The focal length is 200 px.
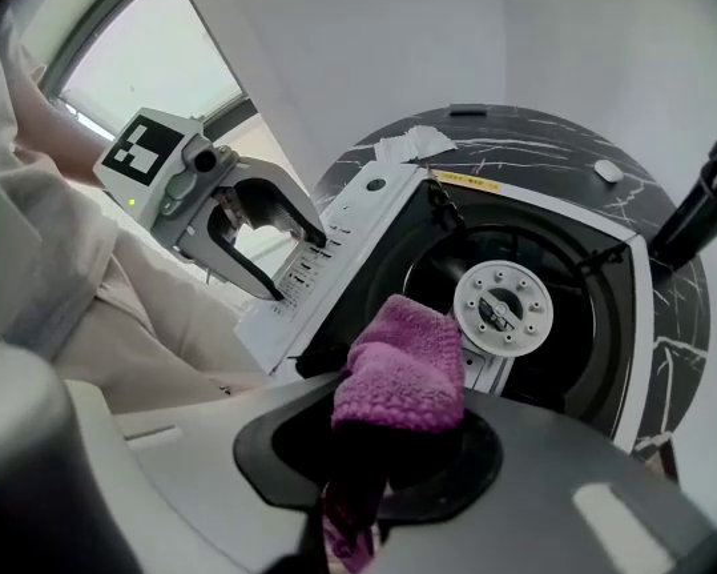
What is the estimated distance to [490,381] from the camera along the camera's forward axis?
99 millimetres

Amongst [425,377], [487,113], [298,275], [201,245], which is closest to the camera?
[425,377]

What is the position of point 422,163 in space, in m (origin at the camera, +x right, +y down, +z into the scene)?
(0.119, -0.234, 0.329)

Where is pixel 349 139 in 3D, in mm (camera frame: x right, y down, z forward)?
(-41, -542, 634)

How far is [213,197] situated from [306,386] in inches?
6.66

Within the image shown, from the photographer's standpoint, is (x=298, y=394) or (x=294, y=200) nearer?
(x=298, y=394)

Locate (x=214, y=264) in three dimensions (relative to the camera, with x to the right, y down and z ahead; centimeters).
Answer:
(-11.2, -1.6, 13.9)

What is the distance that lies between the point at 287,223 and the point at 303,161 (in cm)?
64.4

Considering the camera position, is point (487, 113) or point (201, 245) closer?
point (201, 245)

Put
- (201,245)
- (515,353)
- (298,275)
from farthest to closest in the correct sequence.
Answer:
(298,275) → (201,245) → (515,353)

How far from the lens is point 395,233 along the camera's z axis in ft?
0.542

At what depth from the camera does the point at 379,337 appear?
94mm

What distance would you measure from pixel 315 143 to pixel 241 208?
2.025ft

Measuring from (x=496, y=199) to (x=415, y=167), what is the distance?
9.7 centimetres

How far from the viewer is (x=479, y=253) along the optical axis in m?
0.135

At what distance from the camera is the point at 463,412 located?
64 mm

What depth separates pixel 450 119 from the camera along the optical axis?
388 millimetres

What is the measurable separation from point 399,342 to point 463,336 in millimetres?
54

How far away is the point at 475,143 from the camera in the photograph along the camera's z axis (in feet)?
1.031

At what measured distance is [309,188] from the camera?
29.98 inches

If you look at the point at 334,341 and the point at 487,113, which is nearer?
the point at 334,341

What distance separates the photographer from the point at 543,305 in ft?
0.335

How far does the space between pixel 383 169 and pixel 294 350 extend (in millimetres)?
214
